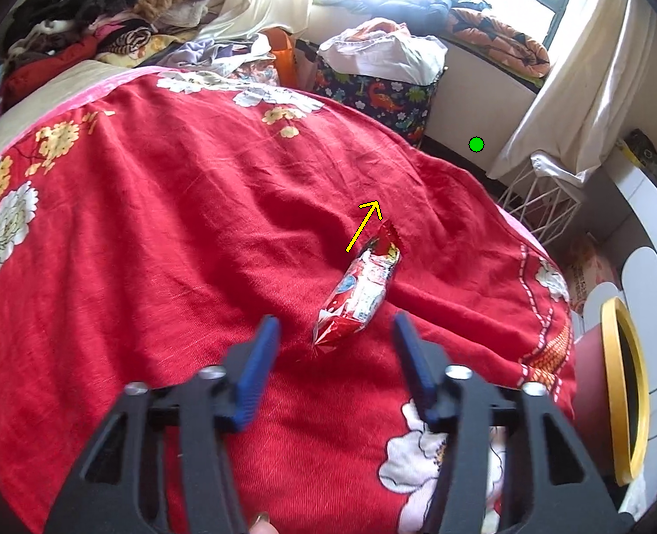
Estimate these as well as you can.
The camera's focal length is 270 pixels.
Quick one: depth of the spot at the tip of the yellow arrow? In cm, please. 19.1 cm
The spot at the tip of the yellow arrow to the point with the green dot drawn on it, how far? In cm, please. 133.0 cm
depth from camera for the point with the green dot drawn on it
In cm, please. 113.8 cm
